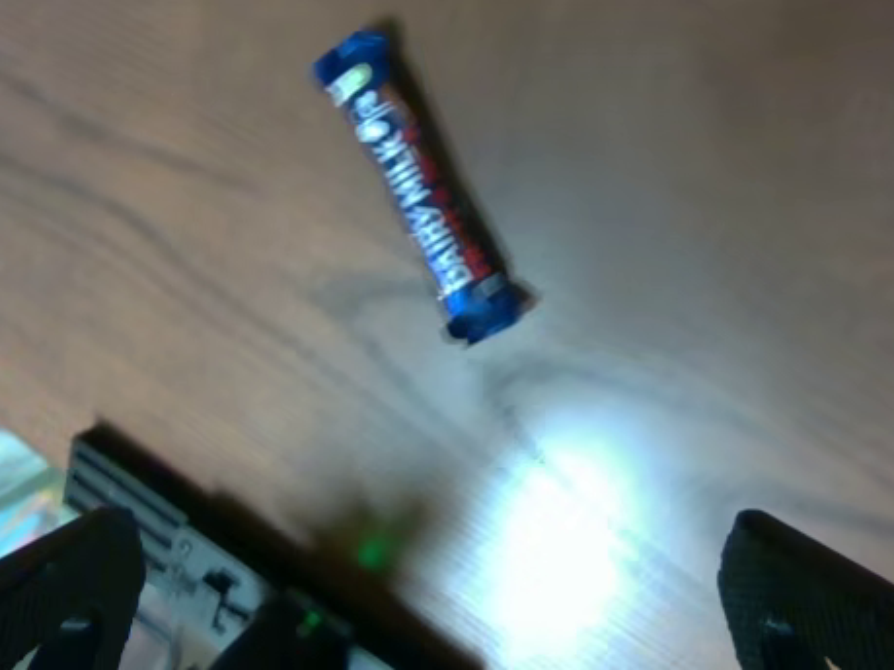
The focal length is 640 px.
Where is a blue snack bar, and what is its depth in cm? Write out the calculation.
Location: (480, 297)
Edge pixels: (344, 41), (494, 334)
Apparent span = √((494 − 344)² + (334 − 41)²) = 329 px
True span ≈ 14.6 cm
Distance from the camera = focal length × true span ÷ apparent span = 640 × 14.6 ÷ 329 = 28.4 cm
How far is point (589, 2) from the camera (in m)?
0.256
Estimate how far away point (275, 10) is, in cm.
31.2
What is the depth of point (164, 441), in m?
0.411
